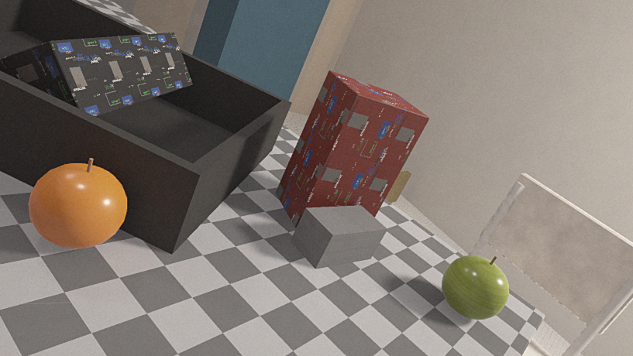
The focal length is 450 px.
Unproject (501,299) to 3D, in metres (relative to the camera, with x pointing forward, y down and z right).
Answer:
(0.432, 0.116, 0.176)

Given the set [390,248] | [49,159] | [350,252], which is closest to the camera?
[49,159]

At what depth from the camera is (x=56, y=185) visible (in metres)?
0.29

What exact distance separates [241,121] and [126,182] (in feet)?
0.95

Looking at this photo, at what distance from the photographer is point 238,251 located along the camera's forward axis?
39.7 cm

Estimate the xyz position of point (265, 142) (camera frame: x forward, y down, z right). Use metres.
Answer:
(0.545, -0.044, -0.062)

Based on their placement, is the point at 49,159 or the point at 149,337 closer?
the point at 149,337

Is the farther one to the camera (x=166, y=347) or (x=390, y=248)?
(x=390, y=248)

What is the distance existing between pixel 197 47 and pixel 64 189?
1.97m

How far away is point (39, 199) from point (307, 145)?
10.16 inches

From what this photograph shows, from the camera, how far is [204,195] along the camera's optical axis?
1.225ft

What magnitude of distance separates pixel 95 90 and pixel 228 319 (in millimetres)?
242

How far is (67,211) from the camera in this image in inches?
11.40

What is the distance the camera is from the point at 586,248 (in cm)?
123.5

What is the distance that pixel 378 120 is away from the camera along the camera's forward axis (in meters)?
0.44

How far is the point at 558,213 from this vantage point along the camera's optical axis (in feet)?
4.25

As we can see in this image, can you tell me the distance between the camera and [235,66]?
2.13m

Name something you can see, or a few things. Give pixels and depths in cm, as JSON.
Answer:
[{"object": "box", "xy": [101, 70], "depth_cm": 42.2}, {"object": "block", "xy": [337, 235], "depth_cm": 41.4}]
